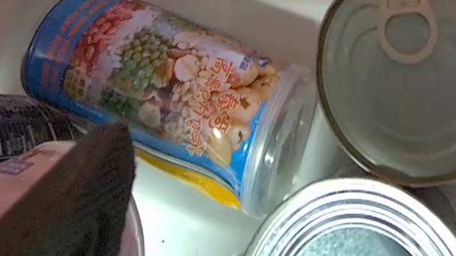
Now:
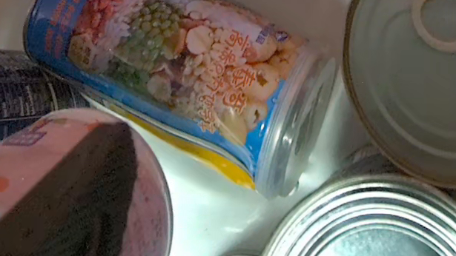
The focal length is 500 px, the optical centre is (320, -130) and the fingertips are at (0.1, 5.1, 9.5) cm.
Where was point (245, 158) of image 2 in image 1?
[230, 178]
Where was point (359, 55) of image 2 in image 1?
[330, 71]
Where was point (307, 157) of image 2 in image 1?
[290, 178]
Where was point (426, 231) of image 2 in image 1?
[393, 227]
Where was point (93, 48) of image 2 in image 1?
[87, 80]
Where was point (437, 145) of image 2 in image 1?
[402, 148]
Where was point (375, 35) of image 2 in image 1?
[345, 53]
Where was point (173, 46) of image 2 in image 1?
[162, 75]
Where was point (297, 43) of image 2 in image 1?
[278, 67]
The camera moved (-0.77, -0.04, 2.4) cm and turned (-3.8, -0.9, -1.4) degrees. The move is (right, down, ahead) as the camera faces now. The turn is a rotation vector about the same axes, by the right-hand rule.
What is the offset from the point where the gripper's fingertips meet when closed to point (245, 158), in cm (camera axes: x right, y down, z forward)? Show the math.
Match in image 1: (230, 178)
Lens distortion: small, but non-square pixels can throw off triangulation
Depth ~ 21.1 cm
Right of the camera ~ -3.2 cm
Down from the camera ~ 11.4 cm
Offset = (right, down, depth) - fingertips = (-3.2, 11.4, 21.1) - (0.1, 5.1, 9.5) = (-3.3, 6.3, 11.6) cm
Between the fingers? no
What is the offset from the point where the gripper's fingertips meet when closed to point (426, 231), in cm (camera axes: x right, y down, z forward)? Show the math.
Match in image 1: (393, 227)
Lens distortion: small
Corrected for the turn = (393, 227) rotated by (3.8, 0.9, 1.4) degrees = (390, 182)
Parallax in y = 182 - 231 = -49 px
Pixels from centre = 182 - (-130) = 312 px
Depth = (focal length * move down - pixels from centre * move ahead) / parallax = (500 * (-0.04) - 312 * 2.4) / (-49) = (-20 - 748.8) / (-49) = -768.8 / (-49) = 15.7 cm
Right of the camera ~ 3.4 cm
Down from the camera ~ 10.6 cm
Offset = (right, down, depth) - fingertips = (3.4, 10.6, 15.7) - (0.1, 5.1, 9.5) = (3.3, 5.5, 6.2) cm
Between the fingers? no
